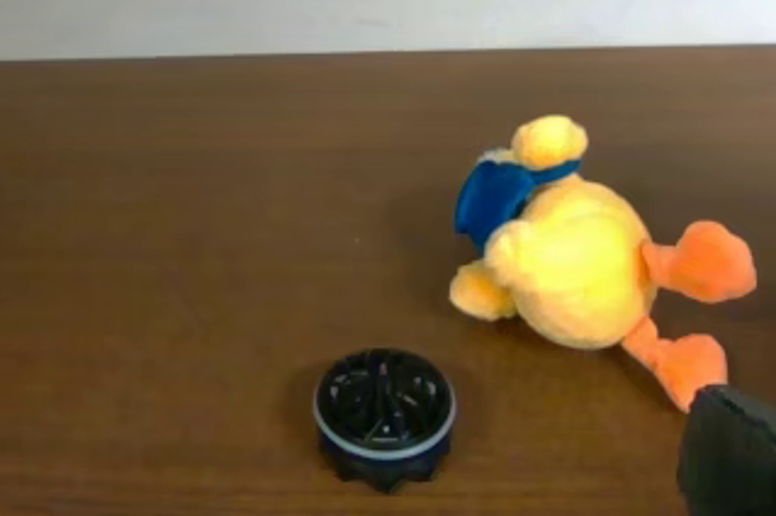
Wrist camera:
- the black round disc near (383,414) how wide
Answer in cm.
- 5.0 centimetres.
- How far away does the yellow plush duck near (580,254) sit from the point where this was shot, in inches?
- 12.0 inches.
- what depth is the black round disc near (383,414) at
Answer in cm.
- 28.4 centimetres.
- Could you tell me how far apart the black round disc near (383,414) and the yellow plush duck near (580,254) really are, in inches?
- 3.9 inches.
